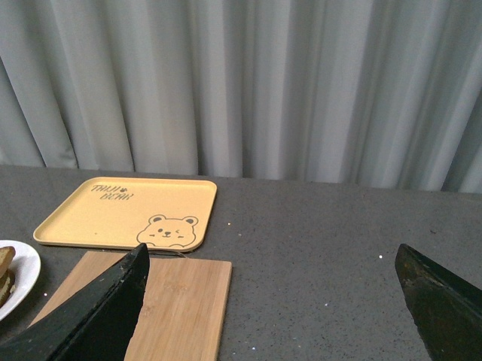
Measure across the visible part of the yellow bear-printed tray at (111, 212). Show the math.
Actual size ~ 31.2 cm
Edge pixels: (55, 209), (209, 216)
Apparent size = sqrt((209 - 55)**2 + (216 - 209)**2) = 154 px
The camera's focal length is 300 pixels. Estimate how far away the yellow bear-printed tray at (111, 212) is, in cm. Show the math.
Distance from the camera = focal length * actual size / apparent size = 300 * 31.2 / 154 = 60.8 cm
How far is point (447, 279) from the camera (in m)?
0.080
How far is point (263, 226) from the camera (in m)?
0.571
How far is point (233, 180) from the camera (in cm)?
73.7
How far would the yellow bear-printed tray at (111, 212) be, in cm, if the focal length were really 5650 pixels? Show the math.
Distance from the camera = focal length * actual size / apparent size = 5650 * 31.2 / 154 = 1144.7 cm
